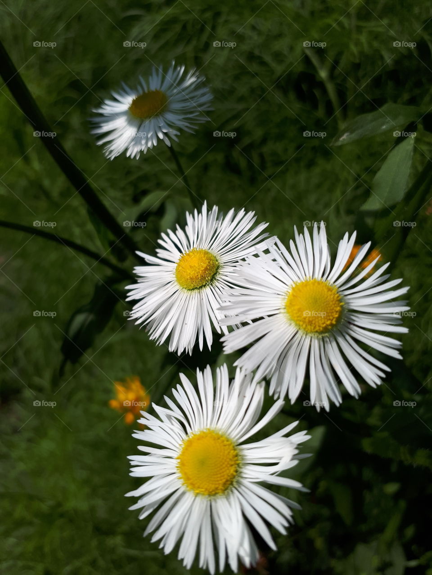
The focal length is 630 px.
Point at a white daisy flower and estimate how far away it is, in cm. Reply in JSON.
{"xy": [314, 317], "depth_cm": 11.6}
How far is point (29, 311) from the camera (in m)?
0.222
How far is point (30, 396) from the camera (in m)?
0.215
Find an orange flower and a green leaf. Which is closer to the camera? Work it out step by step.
Orange flower: at (130, 398), depth ≈ 19.0 cm
Green leaf: at (87, 324), depth ≈ 15.8 cm
Compare the depths: 15.8 < 19.0
Closer to the camera: green leaf
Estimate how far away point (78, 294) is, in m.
0.215
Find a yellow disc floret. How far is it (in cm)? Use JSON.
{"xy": [208, 463], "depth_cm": 11.6}
